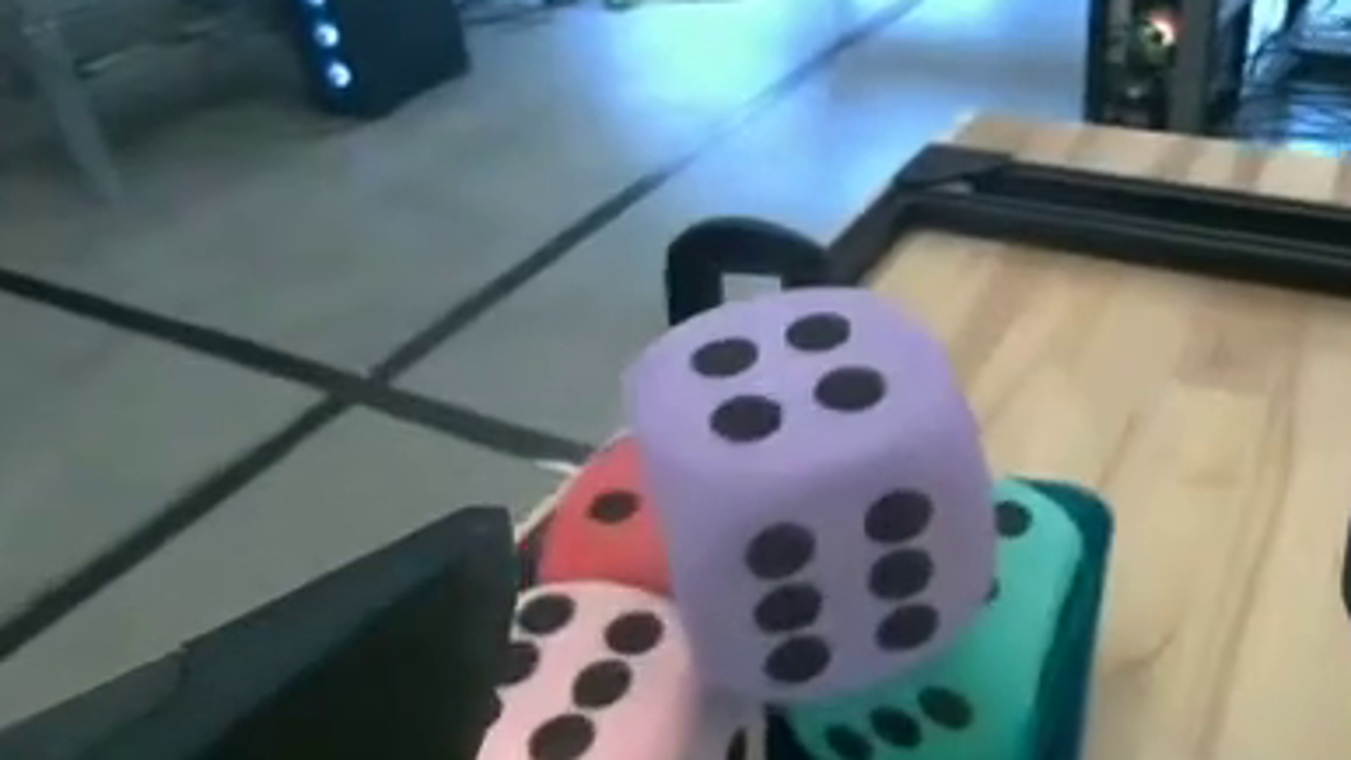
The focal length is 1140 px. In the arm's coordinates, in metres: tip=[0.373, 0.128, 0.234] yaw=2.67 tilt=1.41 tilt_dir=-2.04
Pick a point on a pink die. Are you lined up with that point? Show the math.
Pink die: pixel (593, 758)
Spot straight below the gripper: below the picture
Offset right in the picture ~ -0.085 m
Offset up in the picture ~ 0.111 m
Picture right, in the arm's axes = (cos(yaw), sin(yaw)) = (cos(2.67), sin(2.67)) = (-0.891, 0.454)
Picture up, in the arm's axes = (-sin(yaw), cos(yaw)) = (-0.454, -0.891)
Move = offset right * picture right + offset up * picture up = -0.085 * (-0.891, 0.454) + 0.111 * (-0.454, -0.891) = (0.025, -0.137) m
Target = tip + move = (0.373, 0.128) + (0.025, -0.137) = (0.398, -0.009) m
Length of the move = sqrt(0.025**2 + (-0.137)**2) = 0.139 m
Lined up (within 0.02 m)? 0.139 >= 0.02, so no
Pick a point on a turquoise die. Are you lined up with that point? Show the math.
Turquoise die: pixel (939, 709)
Spot straight below the gripper: below the picture
Offset right in the picture ~ 0.004 m
Offset up in the picture ~ 0.144 m
Picture right, in the arm's axes = (cos(yaw), sin(yaw)) = (cos(2.67), sin(2.67)) = (-0.891, 0.454)
Picture up, in the arm's axes = (-sin(yaw), cos(yaw)) = (-0.454, -0.891)
Move = offset right * picture right + offset up * picture up = 0.004 * (-0.891, 0.454) + 0.144 * (-0.454, -0.891) = (-0.069, -0.126) m
Target = tip + move = (0.373, 0.128) + (-0.069, -0.126) = (0.304, 0.002) m
Length of the move = sqrt((-0.069)**2 + (-0.126)**2) = 0.144 m
Lined up (within 0.02 m)? 0.144 >= 0.02, so no
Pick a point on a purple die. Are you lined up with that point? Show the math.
Purple die: pixel (810, 481)
Spot straight below the gripper: below the picture
Offset right in the picture ~ -0.023 m
Offset up in the picture ~ 0.121 m
Picture right, in the arm's axes = (cos(yaw), sin(yaw)) = (cos(2.67), sin(2.67)) = (-0.891, 0.454)
Picture up, in the arm's axes = (-sin(yaw), cos(yaw)) = (-0.454, -0.891)
Move = offset right * picture right + offset up * picture up = -0.023 * (-0.891, 0.454) + 0.121 * (-0.454, -0.891) = (-0.034, -0.118) m
Target = tip + move = (0.373, 0.128) + (-0.034, -0.118) = (0.339, 0.010) m
Length of the move = sqrt((-0.034)**2 + (-0.118)**2) = 0.123 m
Lined up (within 0.02 m)? 0.123 >= 0.02, so no
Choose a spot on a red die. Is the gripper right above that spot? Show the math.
Red die: pixel (603, 516)
Spot straight below the gripper: below the picture
Offset right in the picture ~ -0.097 m
Offset up in the picture ~ 0.203 m
Picture right, in the arm's axes = (cos(yaw), sin(yaw)) = (cos(2.67), sin(2.67)) = (-0.891, 0.454)
Picture up, in the arm's axes = (-sin(yaw), cos(yaw)) = (-0.454, -0.891)
Move = offset right * picture right + offset up * picture up = -0.097 * (-0.891, 0.454) + 0.203 * (-0.454, -0.891) = (-0.006, -0.225) m
Target = tip + move = (0.373, 0.128) + (-0.006, -0.225) = (0.367, -0.097) m
Length of the move = sqrt((-0.006)**2 + (-0.225)**2) = 0.225 m
Lined up (within 0.02 m)? 0.225 >= 0.02, so no
